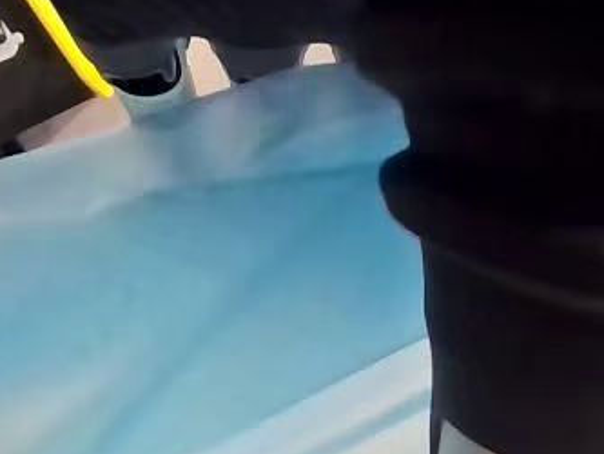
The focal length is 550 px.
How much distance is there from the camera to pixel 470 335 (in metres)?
0.065

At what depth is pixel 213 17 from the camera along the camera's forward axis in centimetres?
8.0

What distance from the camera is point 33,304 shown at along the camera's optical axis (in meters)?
0.119

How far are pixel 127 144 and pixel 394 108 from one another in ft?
0.228

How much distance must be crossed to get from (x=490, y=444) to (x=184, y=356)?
96mm

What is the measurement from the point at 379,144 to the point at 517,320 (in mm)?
50

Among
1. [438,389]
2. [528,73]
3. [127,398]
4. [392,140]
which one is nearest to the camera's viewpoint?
[528,73]

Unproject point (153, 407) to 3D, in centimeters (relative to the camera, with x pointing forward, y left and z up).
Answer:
(15.6, 4.2, -5.1)

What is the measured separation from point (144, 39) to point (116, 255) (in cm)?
4.2

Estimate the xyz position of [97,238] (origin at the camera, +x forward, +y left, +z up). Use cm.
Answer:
(11.1, 3.8, -0.3)

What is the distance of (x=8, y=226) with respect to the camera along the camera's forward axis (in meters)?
0.143

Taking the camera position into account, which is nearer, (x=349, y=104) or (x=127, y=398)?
(x=349, y=104)

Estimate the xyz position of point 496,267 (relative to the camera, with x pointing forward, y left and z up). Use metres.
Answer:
(0.059, -0.022, -0.005)

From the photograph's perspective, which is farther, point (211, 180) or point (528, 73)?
point (211, 180)

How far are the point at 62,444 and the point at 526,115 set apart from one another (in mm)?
145

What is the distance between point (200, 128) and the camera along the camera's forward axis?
0.131m

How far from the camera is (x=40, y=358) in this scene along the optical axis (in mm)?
128

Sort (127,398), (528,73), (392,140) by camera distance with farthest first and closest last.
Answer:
1. (127,398)
2. (392,140)
3. (528,73)

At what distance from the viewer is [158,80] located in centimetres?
12.6

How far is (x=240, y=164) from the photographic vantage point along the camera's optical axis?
0.105 m

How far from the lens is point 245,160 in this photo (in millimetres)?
105

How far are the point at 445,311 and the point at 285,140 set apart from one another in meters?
0.048

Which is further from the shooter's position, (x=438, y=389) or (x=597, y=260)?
(x=438, y=389)
